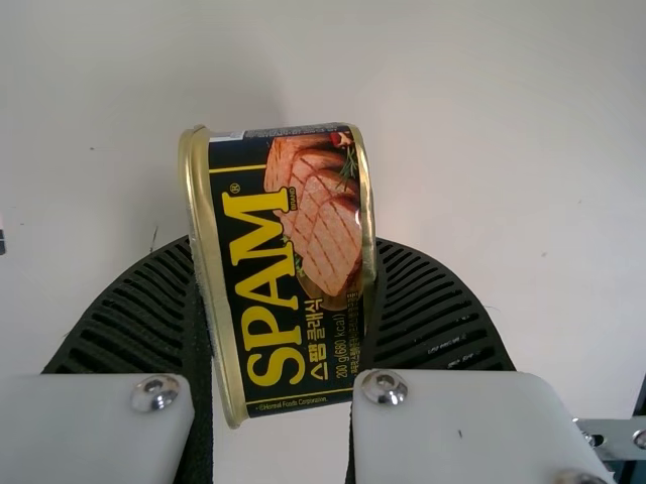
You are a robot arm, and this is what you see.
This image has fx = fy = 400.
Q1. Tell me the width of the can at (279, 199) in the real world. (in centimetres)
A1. Probably around 4.8 cm.

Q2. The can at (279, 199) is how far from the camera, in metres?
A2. Roughly 0.102 m from the viewpoint.

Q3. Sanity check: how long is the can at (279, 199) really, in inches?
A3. 3.1 in end to end.

